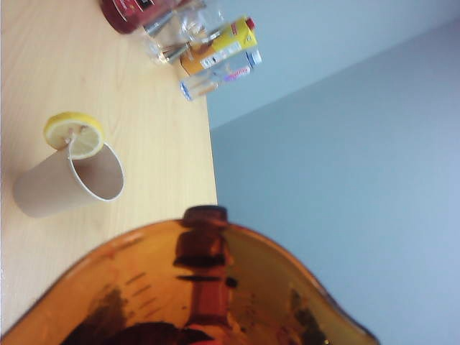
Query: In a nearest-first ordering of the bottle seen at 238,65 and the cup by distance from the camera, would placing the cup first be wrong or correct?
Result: correct
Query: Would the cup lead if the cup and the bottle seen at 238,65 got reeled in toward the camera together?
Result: yes
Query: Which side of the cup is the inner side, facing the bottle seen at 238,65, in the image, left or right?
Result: right
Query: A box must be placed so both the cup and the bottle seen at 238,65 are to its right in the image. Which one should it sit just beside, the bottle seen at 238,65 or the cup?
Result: the cup
